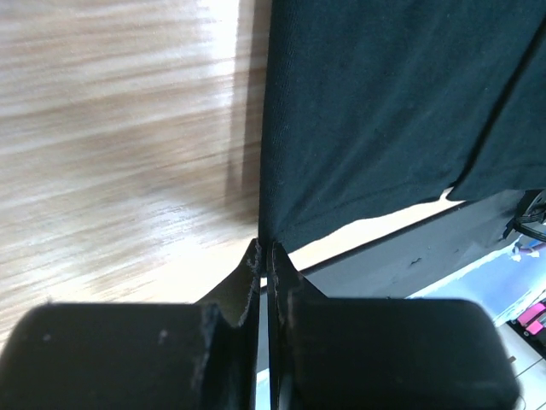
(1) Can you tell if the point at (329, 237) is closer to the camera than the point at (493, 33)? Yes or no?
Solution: no
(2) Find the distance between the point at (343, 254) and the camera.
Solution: It's roughly 21.7 centimeters from the lens.
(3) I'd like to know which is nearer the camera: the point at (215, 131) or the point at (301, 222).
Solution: The point at (215, 131), it seems.
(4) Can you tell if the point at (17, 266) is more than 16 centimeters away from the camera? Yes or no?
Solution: no
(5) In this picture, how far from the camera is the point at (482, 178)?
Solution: The depth is 22.9 centimeters.
